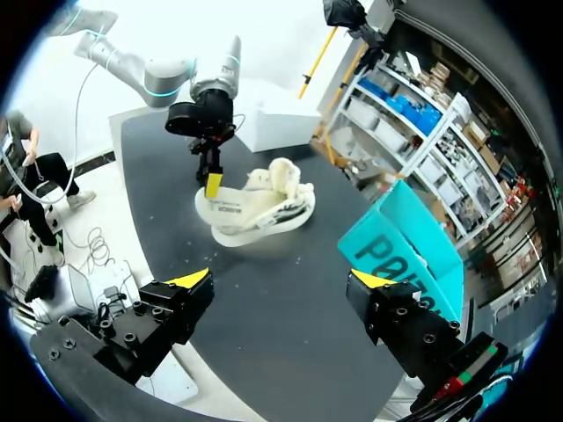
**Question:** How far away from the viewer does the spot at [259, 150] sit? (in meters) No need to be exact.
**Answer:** 0.59 meters

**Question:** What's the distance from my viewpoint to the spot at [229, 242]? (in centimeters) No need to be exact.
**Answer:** 34 centimeters

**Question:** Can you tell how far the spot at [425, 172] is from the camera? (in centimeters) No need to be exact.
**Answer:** 164 centimeters

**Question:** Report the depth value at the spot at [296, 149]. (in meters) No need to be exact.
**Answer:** 0.67 meters

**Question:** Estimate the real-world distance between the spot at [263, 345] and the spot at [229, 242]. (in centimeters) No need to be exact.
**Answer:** 20 centimeters

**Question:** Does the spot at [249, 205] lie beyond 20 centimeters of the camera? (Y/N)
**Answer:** Y

